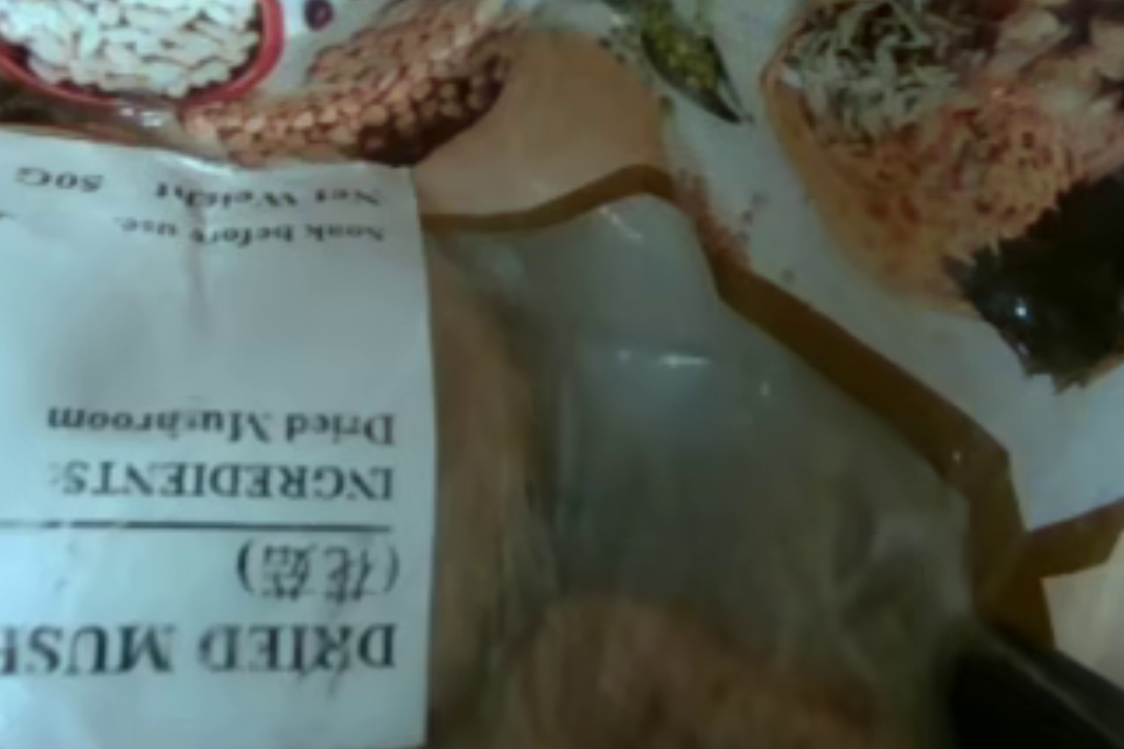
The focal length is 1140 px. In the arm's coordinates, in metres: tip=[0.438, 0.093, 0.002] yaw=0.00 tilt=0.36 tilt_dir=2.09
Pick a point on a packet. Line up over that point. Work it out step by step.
Packet: pixel (873, 134)
Going straight down, the gripper lands at: (484, 621)
Error right in the image ≈ 0.031 m
Error up in the image ≈ 0.045 m
Image right, in the arm's axes = (cos(yaw), sin(yaw)) = (cos(0.00), sin(0.00)) = (1.000, 0.000)
Image up, in the arm's axes = (-sin(yaw), cos(yaw)) = (0.000, 1.000)
Move = error right × image right + error up × image up = 0.031 × (1.000, 0.000) + 0.045 × (0.000, 1.000) = (0.031, 0.045) m
Goal = tip + move = (0.438, 0.093) + (0.031, 0.045) = (0.469, 0.138) m
Distance to move = √(0.031² + 0.045²) = 0.055 m
Lined up already (within 0.02 m)? 0.055 ≥ 0.02, so no
